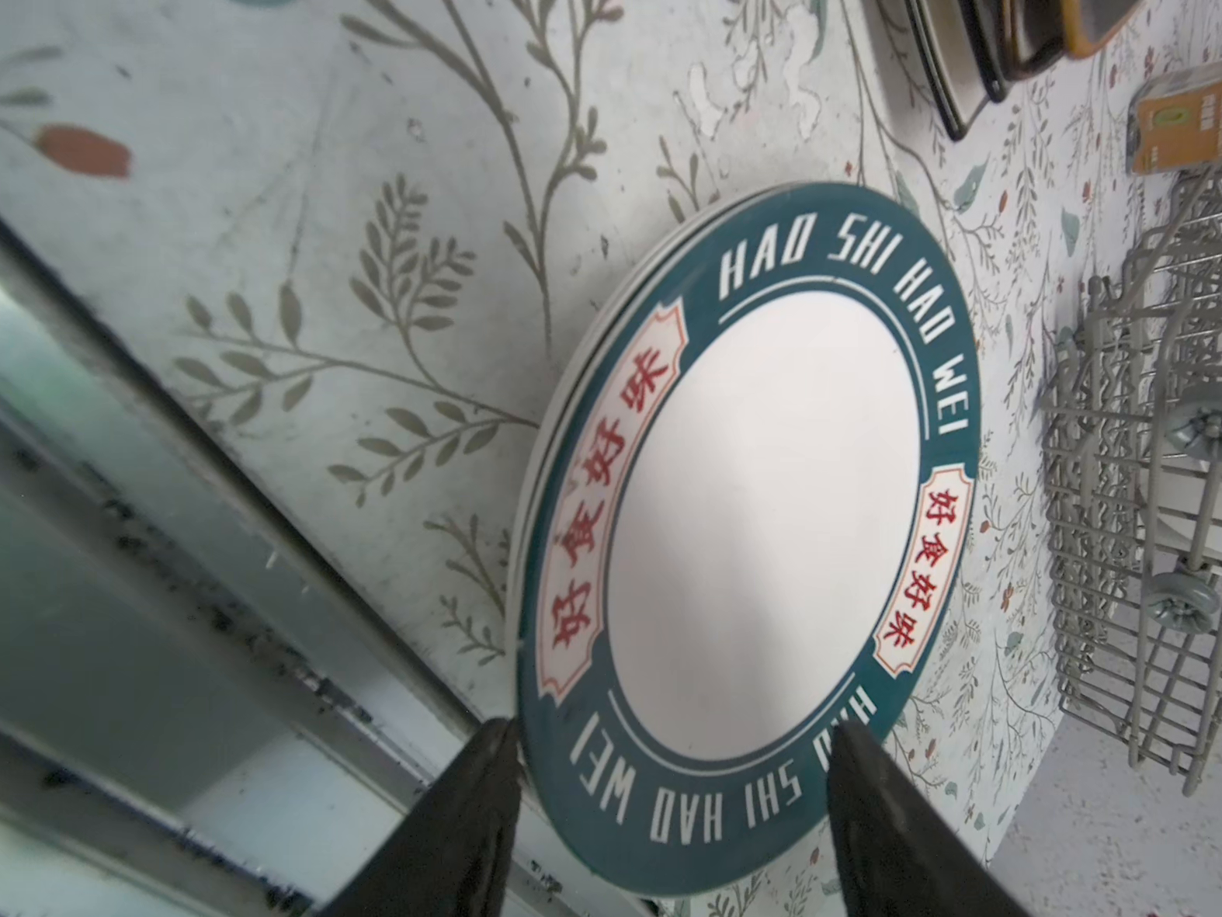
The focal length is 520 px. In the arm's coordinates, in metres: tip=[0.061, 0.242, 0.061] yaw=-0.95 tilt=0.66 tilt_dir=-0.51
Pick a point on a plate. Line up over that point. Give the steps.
Plate: at (735, 564)
Spot straight below the gripper: (598, 674)
Offset right in the picture ≈ 0.050 m
Offset up in the picture ≈ 0.008 m
Picture right, in the arm's axes = (cos(yaw), sin(yaw)) = (cos(-0.95), sin(-0.95)) = (0.582, -0.813)
Picture up, in the arm's axes = (-sin(yaw), cos(yaw)) = (0.813, 0.582)
Move = offset right * picture right + offset up * picture up = 0.050 * (0.582, -0.813) + 0.008 * (0.813, 0.582) = (0.036, -0.036) m
Target = tip + move = (0.061, 0.242) + (0.036, -0.036) = (0.097, 0.206) m
Distance to move = sqrt(0.036^2 + (-0.036)^2) = 0.051 m
Lined up already (within 0.02 m)? 0.051 >= 0.02, so no
